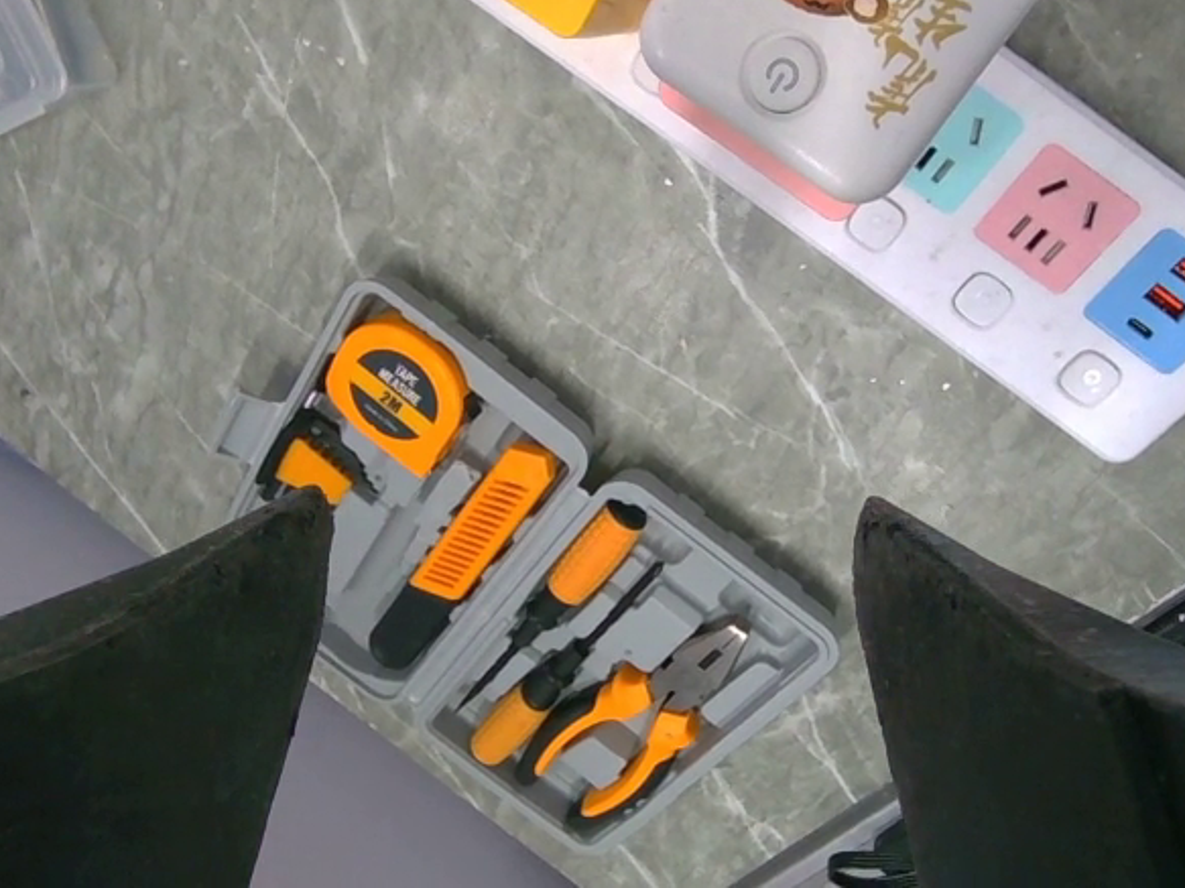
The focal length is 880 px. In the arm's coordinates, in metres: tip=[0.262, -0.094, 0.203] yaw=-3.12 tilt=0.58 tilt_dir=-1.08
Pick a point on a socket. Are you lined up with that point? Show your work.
Socket: pixel (1064, 212)
Spot straight below the gripper: (764, 265)
Gap right in the picture ~ 0.093 m
Gap up in the picture ~ 0.030 m
Picture right, in the arm's axes = (cos(yaw), sin(yaw)) = (cos(-3.12), sin(-3.12)) = (-1.000, -0.022)
Picture up, in the arm's axes = (-sin(yaw), cos(yaw)) = (0.022, -1.000)
Move = gap right * picture right + gap up * picture up = 0.093 * (-1.000, -0.022) + 0.030 * (0.022, -1.000) = (-0.092, -0.032) m
Goal = tip + move = (0.262, -0.094) + (-0.092, -0.032) = (0.170, -0.126) m
Length of the move = sqrt((-0.092)**2 + (-0.032)**2) = 0.097 m
Lined up (within 0.02 m)? 0.097 >= 0.02, so no
